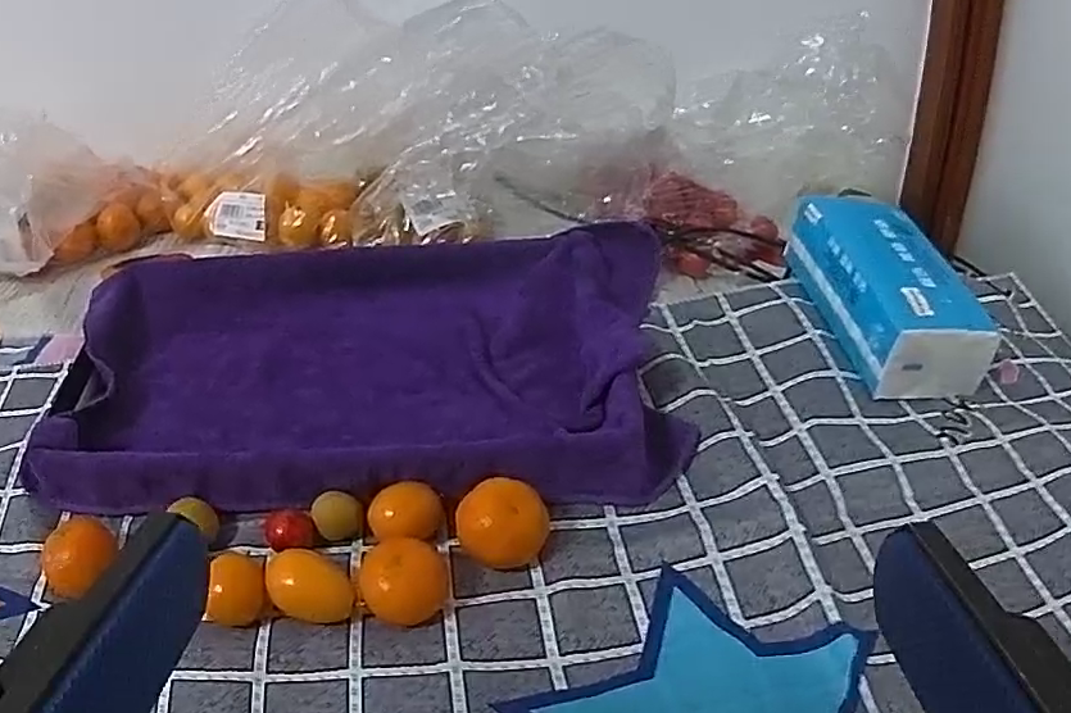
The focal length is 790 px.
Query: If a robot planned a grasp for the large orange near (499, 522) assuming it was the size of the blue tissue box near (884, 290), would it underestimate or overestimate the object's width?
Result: overestimate
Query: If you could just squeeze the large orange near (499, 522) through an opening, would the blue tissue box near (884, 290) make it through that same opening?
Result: no
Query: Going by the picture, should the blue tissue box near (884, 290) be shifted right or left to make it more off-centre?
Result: right
